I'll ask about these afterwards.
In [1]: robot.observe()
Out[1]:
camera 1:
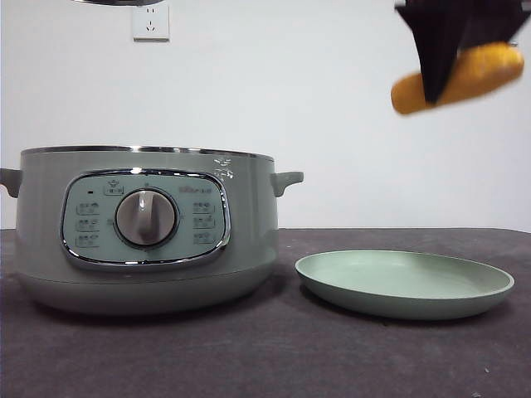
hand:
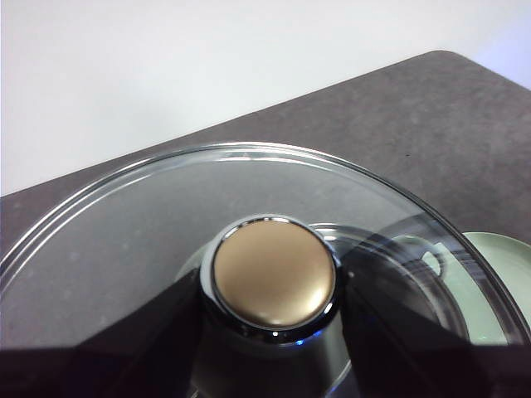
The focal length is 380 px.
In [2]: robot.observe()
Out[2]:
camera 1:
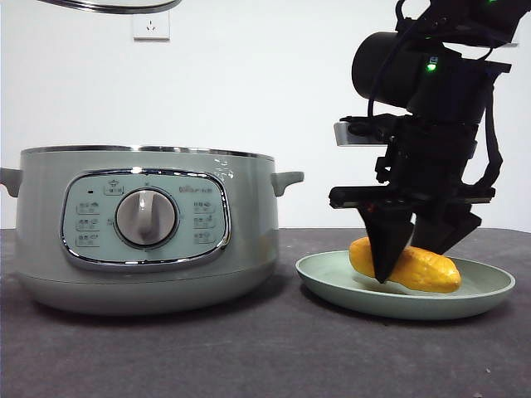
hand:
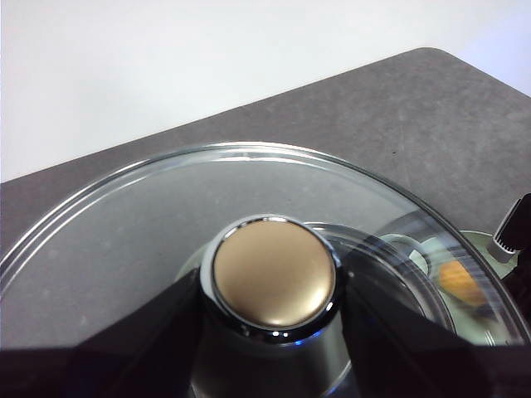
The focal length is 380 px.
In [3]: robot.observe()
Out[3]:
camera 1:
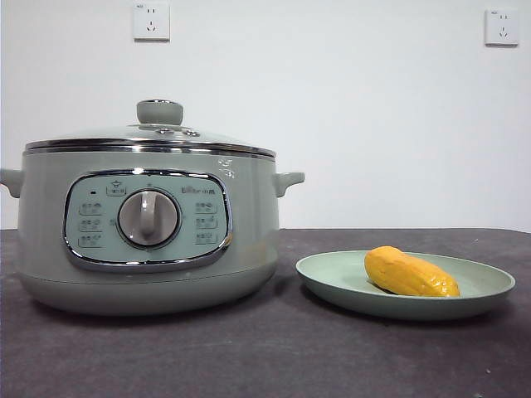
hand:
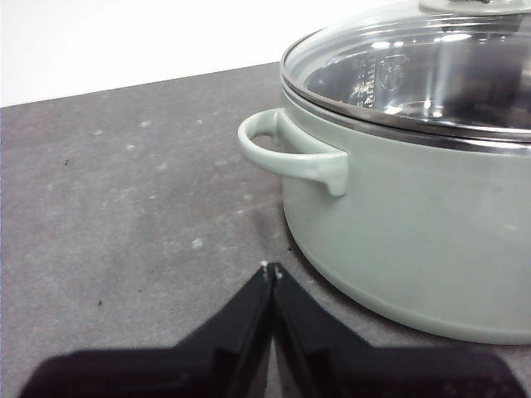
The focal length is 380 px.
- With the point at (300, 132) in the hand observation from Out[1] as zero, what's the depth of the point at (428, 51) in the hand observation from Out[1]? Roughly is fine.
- Approximately 21 cm
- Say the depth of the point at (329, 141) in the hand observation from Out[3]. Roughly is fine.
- Approximately 19 cm
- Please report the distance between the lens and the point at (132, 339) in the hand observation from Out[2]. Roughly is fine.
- Approximately 8 cm
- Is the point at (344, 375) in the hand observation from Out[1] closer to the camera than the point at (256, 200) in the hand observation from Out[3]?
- Yes
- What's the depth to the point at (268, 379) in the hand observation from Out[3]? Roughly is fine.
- Approximately 22 cm
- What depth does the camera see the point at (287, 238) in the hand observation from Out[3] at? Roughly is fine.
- Approximately 32 cm
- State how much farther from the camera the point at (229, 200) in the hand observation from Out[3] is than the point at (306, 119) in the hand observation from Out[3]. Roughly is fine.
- Approximately 17 cm
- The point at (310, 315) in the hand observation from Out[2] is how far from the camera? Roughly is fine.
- Approximately 10 cm
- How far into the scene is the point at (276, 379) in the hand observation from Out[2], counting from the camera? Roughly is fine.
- Approximately 11 cm
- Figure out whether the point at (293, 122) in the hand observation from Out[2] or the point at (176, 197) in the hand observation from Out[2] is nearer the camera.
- The point at (176, 197) in the hand observation from Out[2]
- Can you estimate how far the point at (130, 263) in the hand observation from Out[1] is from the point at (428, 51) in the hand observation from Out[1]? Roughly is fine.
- Approximately 105 cm
